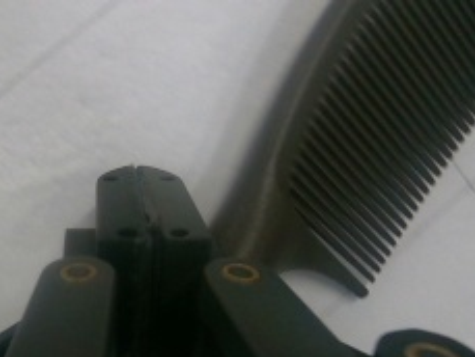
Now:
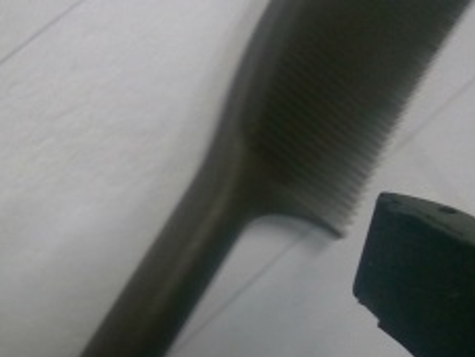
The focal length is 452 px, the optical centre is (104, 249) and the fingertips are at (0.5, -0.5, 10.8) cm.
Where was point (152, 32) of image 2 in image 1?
[175, 58]
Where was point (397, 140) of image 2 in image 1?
[451, 186]
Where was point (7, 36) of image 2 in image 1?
[5, 62]
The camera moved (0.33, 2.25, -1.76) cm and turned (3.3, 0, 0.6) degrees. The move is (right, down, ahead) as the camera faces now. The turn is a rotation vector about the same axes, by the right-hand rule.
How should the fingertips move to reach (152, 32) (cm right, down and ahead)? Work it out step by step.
In image 1: (175, 58)
Lens distortion: small
Without the rotation = (175, 58) rotated by (-3.3, 0, -0.6) degrees = (172, 87)
Shift in y = 87 − 32 = 55 px
Pixels from centre = 87 − 249 = -162 px
Depth = (focal length × move down − pixels from centre × move ahead) ÷ shift = (452 × 2.25 − (-162) × (-1.76)) ÷ 55 = (1017 − 285.12) ÷ 55 = 731.88 ÷ 55 = 13.3 cm
Right of the camera = (x − centre x) × depth ÷ focal length = (152 − 104) × 13.3 ÷ 452 = 1.4 cm
Down from the camera = (y − centre y) × depth ÷ focal length = (32 − 249) × 13.3 ÷ 452 = -6.4 cm
From the fingertips = (right, down, depth) − fingertips = (1.4, -6.4, 13.3) − (0.5, -0.5, 10.8) = (0.9, -5.9, 2.5) cm
Is that point where the fingertips would close? no
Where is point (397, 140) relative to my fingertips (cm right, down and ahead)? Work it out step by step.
In image 1: (451, 186)
Lens distortion: small
Without the rotation = (451, 186) rotated by (-3.3, 0, -0.6) degrees = (448, 209)
Shift in y = 209 − 140 = 69 px
Pixels from centre = 209 − 249 = -40 px
Depth = (focal length × move down − pixels from centre × move ahead) ÷ shift = (452 × 2.25 − (-40) × (-1.76)) ÷ 69 = (1017 − 70.4) ÷ 69 = 946.6 ÷ 69 = 13.7 cm
Right of the camera ≈ 9.0 cm
Down from the camera ≈ -3.4 cm
From the fingertips = (right, down, depth) − fingertips = (9.0, -3.4, 13.7) − (0.5, -0.5, 10.8) = (8.5, -2.9, 2.9) cm
Is that point where the fingertips would close? no
